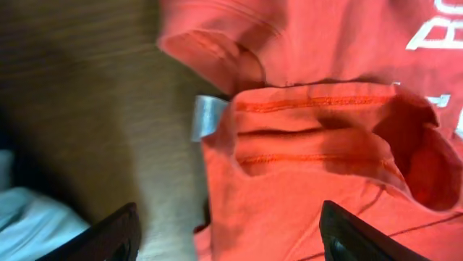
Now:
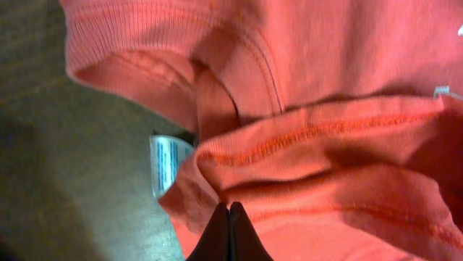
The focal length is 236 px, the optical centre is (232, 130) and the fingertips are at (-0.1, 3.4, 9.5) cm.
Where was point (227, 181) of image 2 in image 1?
[251, 127]
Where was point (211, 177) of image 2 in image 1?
[241, 122]
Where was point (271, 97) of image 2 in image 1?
[287, 74]
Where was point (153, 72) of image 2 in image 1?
[209, 49]
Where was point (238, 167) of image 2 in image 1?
[260, 116]
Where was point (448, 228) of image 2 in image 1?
[390, 163]
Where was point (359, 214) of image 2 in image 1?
[335, 158]
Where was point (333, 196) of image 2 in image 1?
[320, 147]
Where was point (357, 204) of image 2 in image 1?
[335, 154]
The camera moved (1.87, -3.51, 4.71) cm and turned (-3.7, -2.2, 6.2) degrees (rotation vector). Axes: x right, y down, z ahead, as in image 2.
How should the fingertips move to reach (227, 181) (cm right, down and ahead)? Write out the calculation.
Same point in image 1: (251, 127)
Lens distortion: small
With the camera's turn undone = (251, 127) rotated by (3.7, 2.2, -6.2) degrees = (259, 109)
Shift in y = 109 - 181 = -72 px
Pixels from centre = 109 - 130 = -21 px
Depth = (focal length × move down - pixels from centre × move ahead) / shift = (236 × (-3.51) - (-21) × 4.71) / (-72) = (-828.36 - (-98.91)) / (-72) = -729.45 / (-72) = 10.1 cm
Right of the camera = (x - centre x) × depth / focal length = (227 - 232) × 10.1 / 236 = -0.2 cm
Down from the camera = (y - centre y) × depth / focal length = (181 - 130) × 10.1 / 236 = 2.2 cm
From the fingertips = (right, down, depth) - fingertips = (-0.2, 2.2, 10.1) - (-0.1, 3.4, 9.5) = (-0.1, -1.2, 0.6) cm
Between the fingers? maybe
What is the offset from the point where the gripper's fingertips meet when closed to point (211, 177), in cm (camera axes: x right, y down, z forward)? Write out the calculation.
Same point in image 1: (241, 122)
Lens distortion: small
With the camera's turn undone = (241, 122) rotated by (3.7, 2.2, -6.2) degrees = (248, 105)
Shift in y = 105 - 177 = -72 px
Pixels from centre = 105 - 130 = -25 px
Depth = (focal length × move down - pixels from centre × move ahead) / shift = (236 × (-3.51) - (-25) × 4.71) / (-72) = (-828.36 - (-117.75)) / (-72) = -710.61 / (-72) = 9.9 cm
Right of the camera = (x - centre x) × depth / focal length = (211 - 232) × 9.9 / 236 = -0.9 cm
Down from the camera = (y - centre y) × depth / focal length = (177 - 130) × 9.9 / 236 = 2.0 cm
From the fingertips = (right, down, depth) - fingertips = (-0.9, 2.0, 9.9) - (-0.1, 3.4, 9.5) = (-0.8, -1.4, 0.4) cm
Between the fingers? maybe
